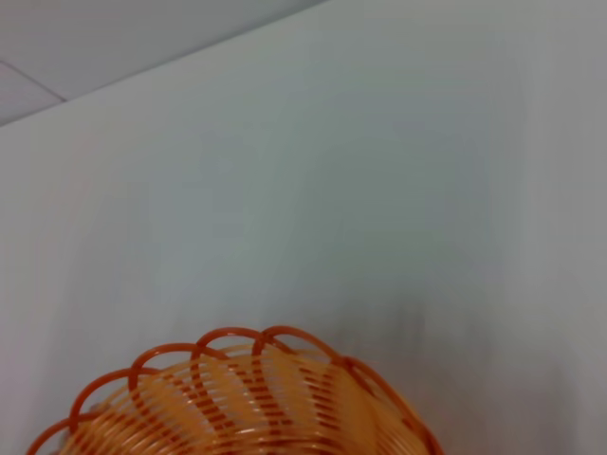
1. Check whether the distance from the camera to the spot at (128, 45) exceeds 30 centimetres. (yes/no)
Yes
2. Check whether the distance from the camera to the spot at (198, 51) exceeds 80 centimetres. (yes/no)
No
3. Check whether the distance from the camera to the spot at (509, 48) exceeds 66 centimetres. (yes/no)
No
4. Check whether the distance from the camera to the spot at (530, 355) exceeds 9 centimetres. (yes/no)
Yes
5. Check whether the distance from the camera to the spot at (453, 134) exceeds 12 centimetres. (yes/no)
Yes
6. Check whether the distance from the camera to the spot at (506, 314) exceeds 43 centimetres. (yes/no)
No
